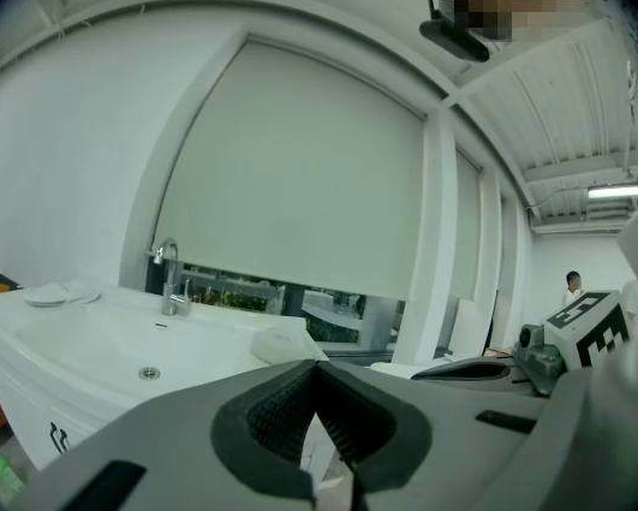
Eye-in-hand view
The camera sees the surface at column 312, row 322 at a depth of 168.4 centimetres.
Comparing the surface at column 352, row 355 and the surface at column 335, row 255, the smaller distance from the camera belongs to the surface at column 335, row 255.
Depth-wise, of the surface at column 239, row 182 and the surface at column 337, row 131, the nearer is the surface at column 239, row 182.
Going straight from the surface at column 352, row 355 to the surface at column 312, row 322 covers 53.4 centimetres.
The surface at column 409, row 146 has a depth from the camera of 122.3 centimetres.
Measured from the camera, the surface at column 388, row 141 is 114.8 centimetres away.
